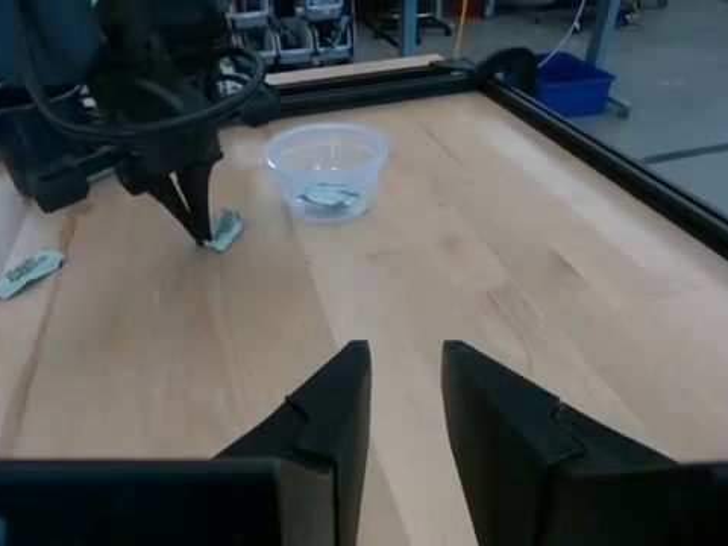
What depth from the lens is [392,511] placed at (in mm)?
229

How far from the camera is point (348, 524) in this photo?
7.2 centimetres

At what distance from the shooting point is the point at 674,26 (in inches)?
156.50

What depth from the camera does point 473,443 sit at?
0.084 metres

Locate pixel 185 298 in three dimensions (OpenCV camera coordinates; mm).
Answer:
(-128, 18, 349)

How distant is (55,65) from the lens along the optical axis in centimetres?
24.8

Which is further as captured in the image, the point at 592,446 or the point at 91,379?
the point at 91,379

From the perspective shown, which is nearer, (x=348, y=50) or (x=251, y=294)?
(x=251, y=294)

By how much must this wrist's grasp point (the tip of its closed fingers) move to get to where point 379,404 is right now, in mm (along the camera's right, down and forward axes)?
(0, 55, 167)

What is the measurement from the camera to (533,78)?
2.208ft

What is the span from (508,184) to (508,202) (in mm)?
32

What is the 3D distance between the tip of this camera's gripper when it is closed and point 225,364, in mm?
217

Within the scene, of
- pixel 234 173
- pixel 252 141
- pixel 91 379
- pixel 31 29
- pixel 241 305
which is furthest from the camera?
pixel 252 141

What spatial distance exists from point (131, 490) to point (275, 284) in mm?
329

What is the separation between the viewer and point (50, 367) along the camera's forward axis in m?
0.300

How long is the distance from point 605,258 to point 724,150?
2.520 meters

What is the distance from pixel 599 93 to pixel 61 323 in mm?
2804

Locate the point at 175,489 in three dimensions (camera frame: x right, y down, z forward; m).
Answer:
(-0.014, 0.015, 0.034)

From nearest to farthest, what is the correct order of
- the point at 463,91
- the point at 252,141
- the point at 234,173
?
the point at 234,173 < the point at 252,141 < the point at 463,91

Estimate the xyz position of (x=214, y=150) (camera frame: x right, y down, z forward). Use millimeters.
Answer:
(-111, -90, 360)

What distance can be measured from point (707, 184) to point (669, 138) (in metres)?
0.442

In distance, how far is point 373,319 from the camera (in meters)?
0.329

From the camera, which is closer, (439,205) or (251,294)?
(251,294)

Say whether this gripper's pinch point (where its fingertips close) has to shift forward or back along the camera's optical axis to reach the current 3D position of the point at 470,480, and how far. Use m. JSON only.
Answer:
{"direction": "back", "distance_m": 0.023}

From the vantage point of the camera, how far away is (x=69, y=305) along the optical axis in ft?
1.129

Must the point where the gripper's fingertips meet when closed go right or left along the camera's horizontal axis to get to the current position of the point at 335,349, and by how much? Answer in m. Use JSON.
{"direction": "left", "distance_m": 0.026}

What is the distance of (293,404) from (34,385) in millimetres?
291
